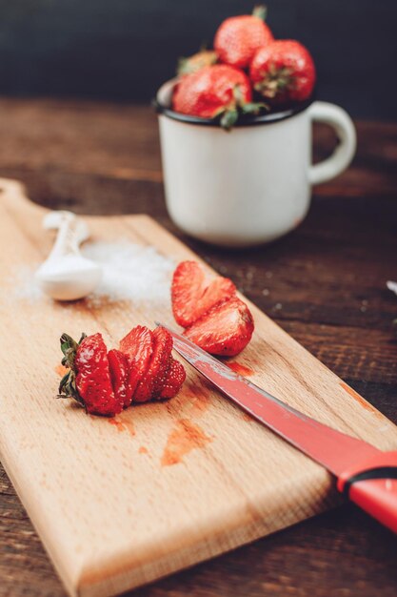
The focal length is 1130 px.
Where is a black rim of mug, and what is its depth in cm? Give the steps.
Position in the image: (241, 119)
Edge pixels: (159, 113), (315, 98)
Size in pixels = sqrt((315 - 159)^2 + (113 - 98)^2) = 157 px
Physical size: about 8.3 cm
Distance from the camera = focal length * physical size / size in pixels = 1130 * 8.3 / 157 = 59.7 cm
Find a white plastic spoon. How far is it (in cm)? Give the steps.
Position in the image: (68, 259)
Edge pixels: (64, 211), (70, 299)
Size in pixels = sqrt((70 - 64)^2 + (299 - 211)^2) = 88 px
Physical size: about 4.5 cm
Distance from the camera = focal length * physical size / size in pixels = 1130 * 4.5 / 88 = 57.8 cm
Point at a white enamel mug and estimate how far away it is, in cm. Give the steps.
Position in the image: (246, 170)
Edge pixels: (166, 185), (354, 151)
Size in pixels = sqrt((354 - 166)^2 + (185 - 151)^2) = 191 px
Physical size: about 10.5 cm
Distance from the camera = focal length * physical size / size in pixels = 1130 * 10.5 / 191 = 62.1 cm
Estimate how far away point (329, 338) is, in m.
0.56
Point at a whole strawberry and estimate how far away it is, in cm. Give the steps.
Position in the image: (215, 94)
Edge pixels: (173, 93), (261, 105)
Size in pixels = sqrt((261 - 173)^2 + (105 - 93)^2) = 89 px
Physical size: about 4.7 cm
Distance from the camera = focal length * physical size / size in pixels = 1130 * 4.7 / 89 = 59.7 cm
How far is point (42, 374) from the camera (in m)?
0.51
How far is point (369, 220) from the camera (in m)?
0.67
